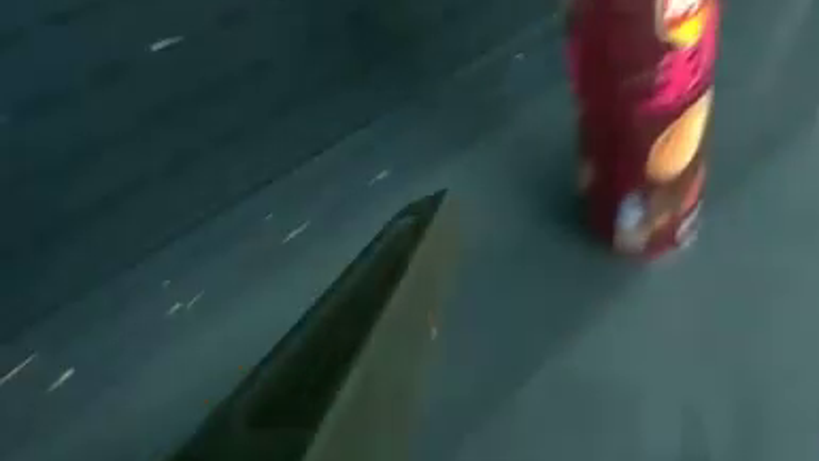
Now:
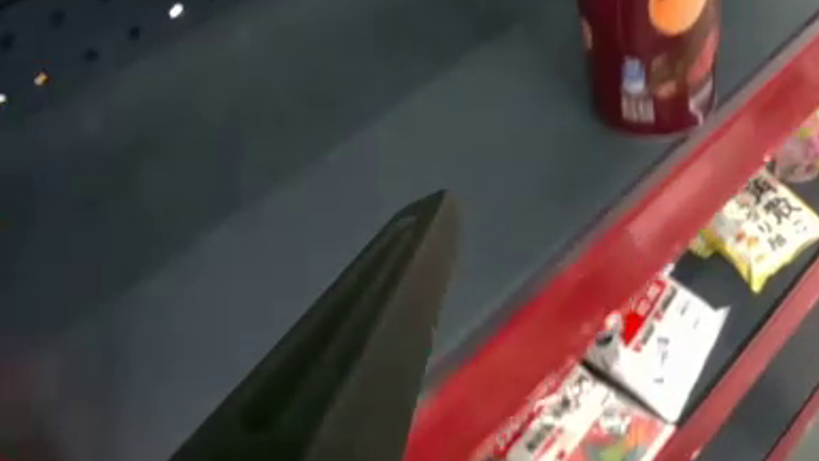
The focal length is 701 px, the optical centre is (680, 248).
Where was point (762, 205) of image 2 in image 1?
hidden
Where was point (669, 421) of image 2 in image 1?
out of view
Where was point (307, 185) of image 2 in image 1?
out of view
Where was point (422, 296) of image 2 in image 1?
on the gripper
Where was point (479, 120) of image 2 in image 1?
[600, 431]
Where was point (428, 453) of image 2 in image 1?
out of view
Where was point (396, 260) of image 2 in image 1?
on the gripper
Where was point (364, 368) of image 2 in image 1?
on the gripper
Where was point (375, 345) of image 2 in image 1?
on the gripper
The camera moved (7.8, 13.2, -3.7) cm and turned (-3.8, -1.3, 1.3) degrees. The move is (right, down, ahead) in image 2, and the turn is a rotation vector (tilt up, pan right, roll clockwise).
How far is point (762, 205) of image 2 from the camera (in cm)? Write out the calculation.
Same point in image 1: hidden, so can't triangulate
Depth by eye ~ 83.2 cm
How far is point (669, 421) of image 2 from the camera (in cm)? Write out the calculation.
Same point in image 1: out of view, so can't triangulate
Depth by eye ~ 69.9 cm
